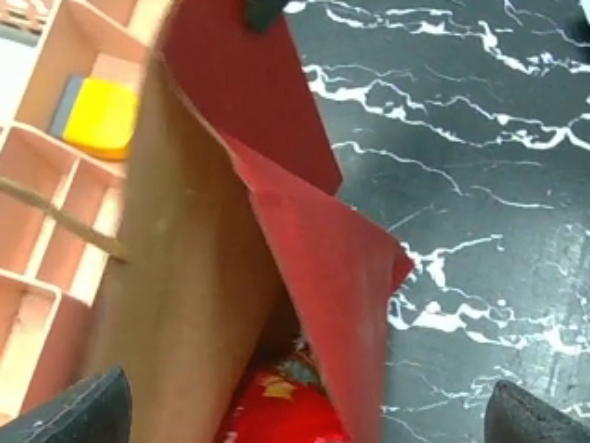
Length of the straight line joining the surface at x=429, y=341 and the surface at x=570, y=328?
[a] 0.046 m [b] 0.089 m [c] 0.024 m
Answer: b
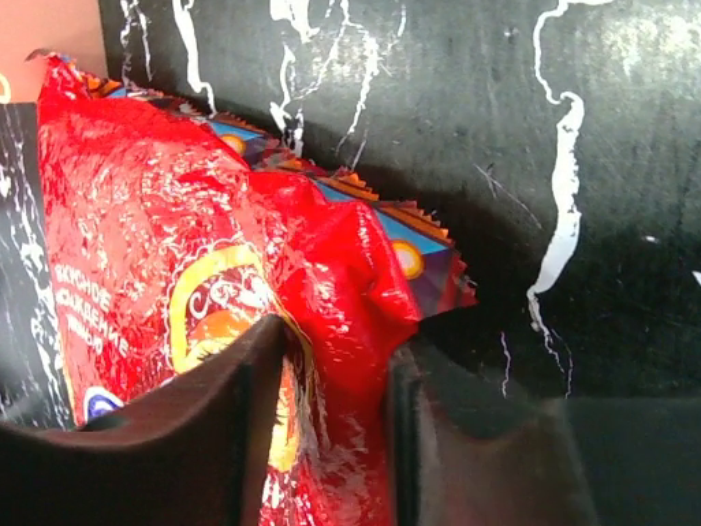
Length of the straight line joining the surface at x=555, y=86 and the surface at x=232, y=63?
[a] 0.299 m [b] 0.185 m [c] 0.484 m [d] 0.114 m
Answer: d
